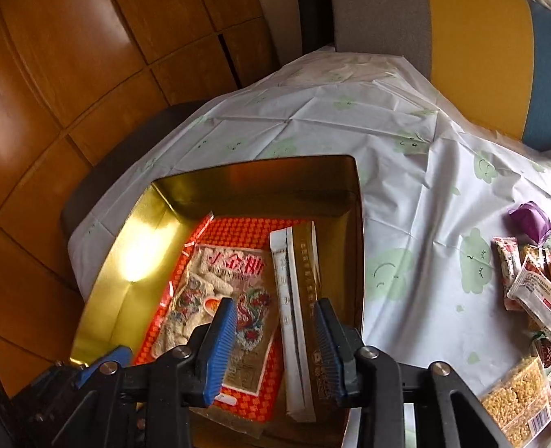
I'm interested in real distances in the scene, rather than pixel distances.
Input: Straight-line distance, pixel x=418, y=338 to pixel x=121, y=287?
Output: About 32.7 centimeters.
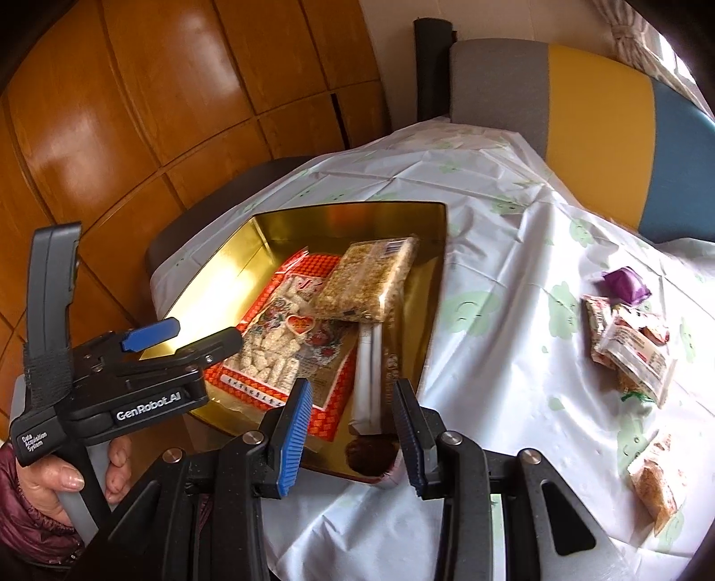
Input: Straight-line distance, pixel x=305, y=409 to pixel x=355, y=111?
Output: About 136.3 centimeters.
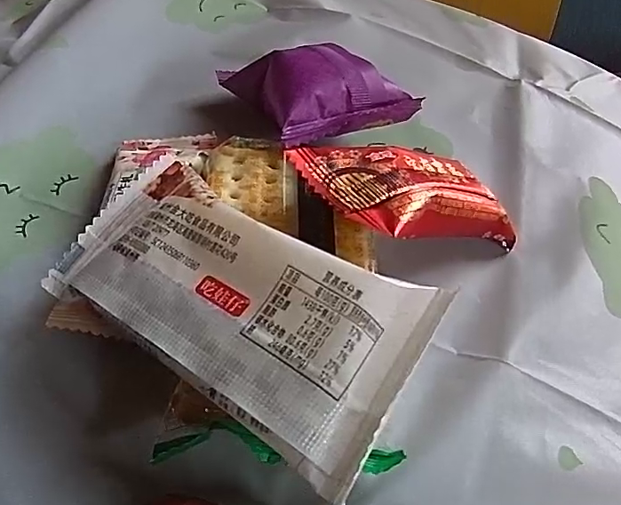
Input: Straight-line distance, pixel x=539, y=429 to pixel x=151, y=348?
Output: About 10.8 centimeters.
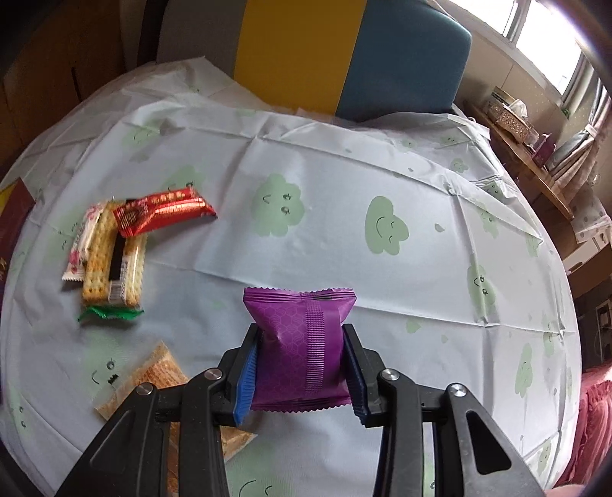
Input: Straight-line distance, pixel x=115, y=253 to pixel x=440, y=260?
Output: About 27.4 centimeters.
